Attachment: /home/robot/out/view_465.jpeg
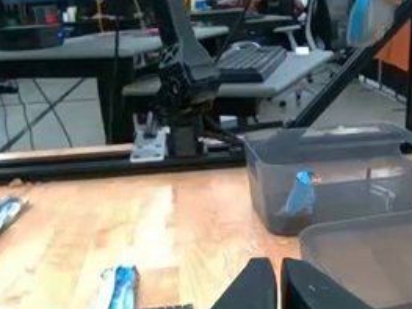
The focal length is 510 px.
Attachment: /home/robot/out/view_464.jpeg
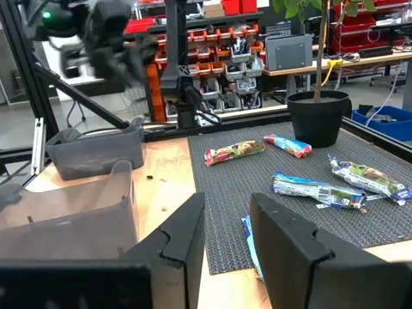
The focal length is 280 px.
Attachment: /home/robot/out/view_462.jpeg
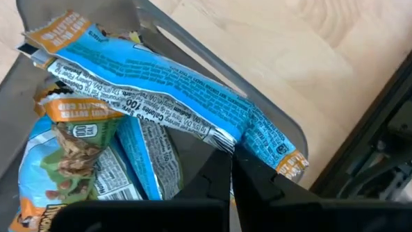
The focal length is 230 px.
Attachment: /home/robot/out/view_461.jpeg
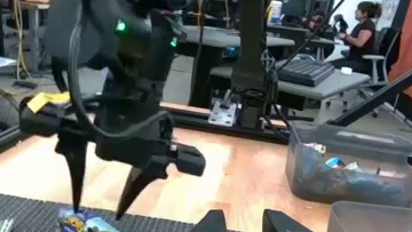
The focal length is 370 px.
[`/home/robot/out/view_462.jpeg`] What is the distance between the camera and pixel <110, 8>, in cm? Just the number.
16.3
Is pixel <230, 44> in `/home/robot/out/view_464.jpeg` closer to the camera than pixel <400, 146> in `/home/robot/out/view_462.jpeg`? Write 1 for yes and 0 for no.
0
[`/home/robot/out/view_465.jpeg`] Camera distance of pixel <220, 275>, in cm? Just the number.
46.1
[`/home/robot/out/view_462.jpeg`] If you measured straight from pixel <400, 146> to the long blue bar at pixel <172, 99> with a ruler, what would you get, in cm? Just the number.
19.3
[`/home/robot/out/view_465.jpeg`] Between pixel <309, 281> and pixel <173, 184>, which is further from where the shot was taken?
pixel <173, 184>
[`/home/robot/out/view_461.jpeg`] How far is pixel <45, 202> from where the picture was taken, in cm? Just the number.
42.8
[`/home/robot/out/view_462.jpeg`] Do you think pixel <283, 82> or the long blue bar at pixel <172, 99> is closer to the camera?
long blue bar at pixel <172, 99>
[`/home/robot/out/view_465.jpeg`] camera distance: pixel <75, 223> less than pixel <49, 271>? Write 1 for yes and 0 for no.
0
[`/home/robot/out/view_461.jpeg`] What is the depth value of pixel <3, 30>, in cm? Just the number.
377.1
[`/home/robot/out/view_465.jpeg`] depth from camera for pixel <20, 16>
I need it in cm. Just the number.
126.2
